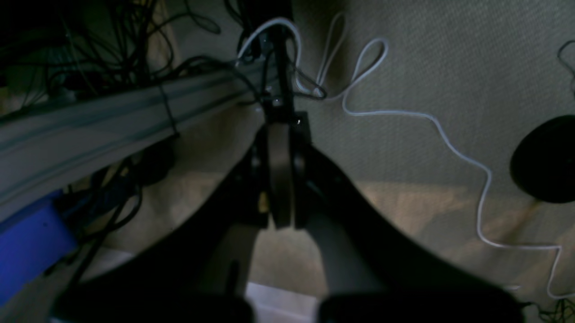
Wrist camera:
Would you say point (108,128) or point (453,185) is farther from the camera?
Ranking point (108,128) and point (453,185) by depth, the farther comes out as point (453,185).
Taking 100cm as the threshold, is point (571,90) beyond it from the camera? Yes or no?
No.
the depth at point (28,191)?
In this image, the depth of point (28,191) is roughly 17.8cm.
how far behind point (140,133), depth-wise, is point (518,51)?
In this image, point (518,51) is behind point (140,133) by roughly 20.8cm.
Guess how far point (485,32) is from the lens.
Along the camera's viewing axis, point (485,32) is 46.6cm out.
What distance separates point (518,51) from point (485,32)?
A string stretched from point (518,51) to point (485,32) would measure 7.3cm.
